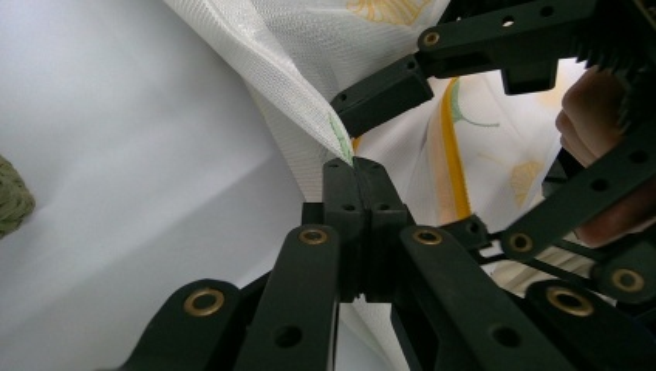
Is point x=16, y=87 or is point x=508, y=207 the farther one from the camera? point x=508, y=207
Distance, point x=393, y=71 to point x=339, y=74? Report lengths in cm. 2.2
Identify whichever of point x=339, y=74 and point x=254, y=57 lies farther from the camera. point x=339, y=74
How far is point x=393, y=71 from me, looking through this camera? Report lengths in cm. 11.4
